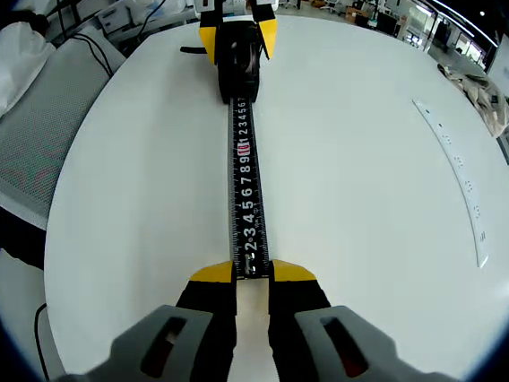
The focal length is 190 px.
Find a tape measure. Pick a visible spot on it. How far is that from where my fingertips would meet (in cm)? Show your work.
Where the fingertips would meet: pixel (259, 260), depth ≈ 12.5 cm
Tape measure: pixel (249, 249), depth ≈ 11.7 cm
Ahead = object depth - fingertip depth = 11.7 - 12.5 = -0.8 cm
Right of the fingertips ≈ -0.7 cm
Down from the fingertips ≈ -1.2 cm
Distance = √(ahead² + right² + down²) = √((-0.8)² + (-0.7)² + (-1.2)²) = 1.6 cm
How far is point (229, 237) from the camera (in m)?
0.13
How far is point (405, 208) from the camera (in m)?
0.14
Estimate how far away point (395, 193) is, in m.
0.15
